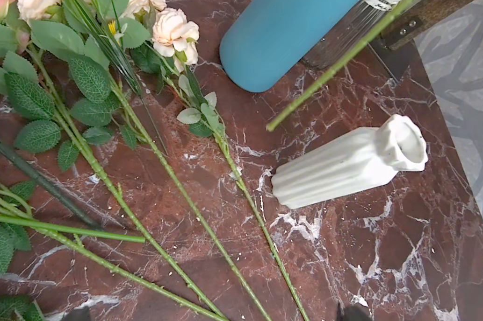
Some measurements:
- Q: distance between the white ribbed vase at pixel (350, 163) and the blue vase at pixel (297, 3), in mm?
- 168 millimeters
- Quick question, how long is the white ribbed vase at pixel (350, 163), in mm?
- 182 millimeters
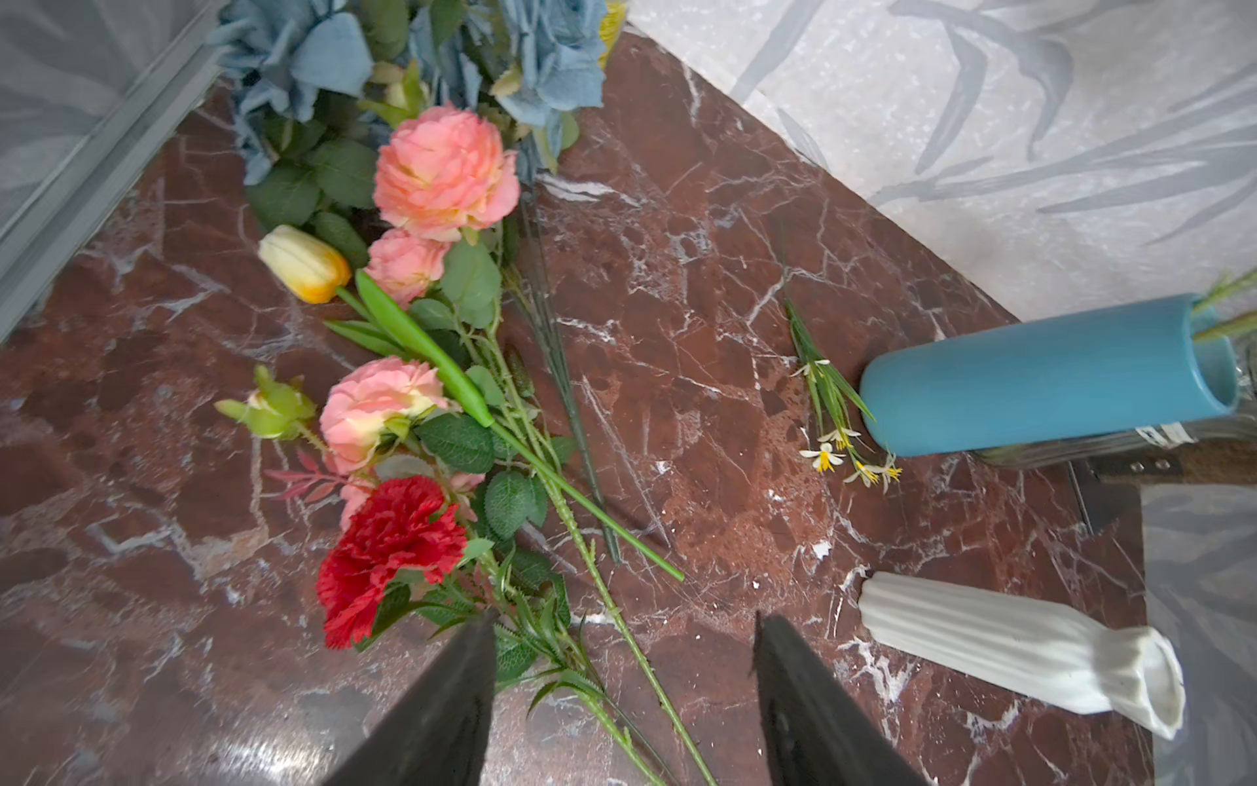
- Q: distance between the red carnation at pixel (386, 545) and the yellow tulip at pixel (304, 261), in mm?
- 166 millimeters
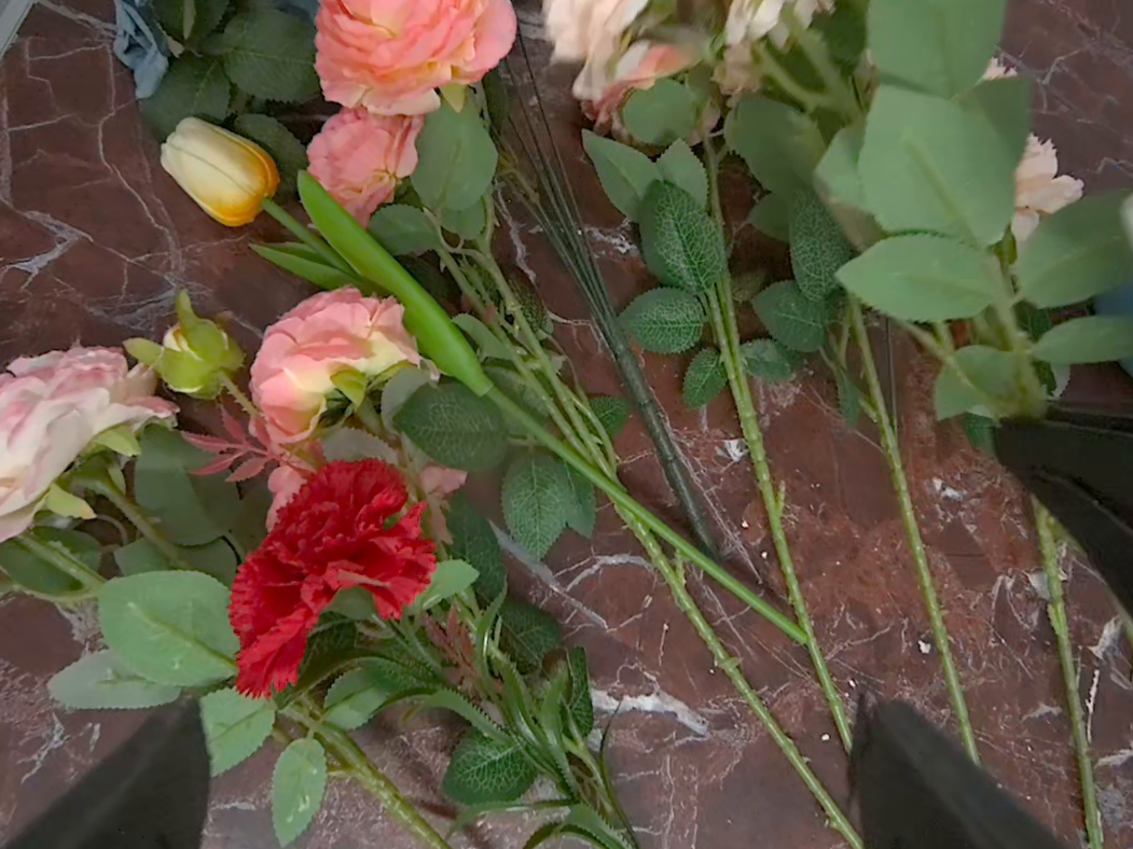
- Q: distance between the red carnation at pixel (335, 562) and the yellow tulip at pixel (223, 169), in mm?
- 159 millimeters
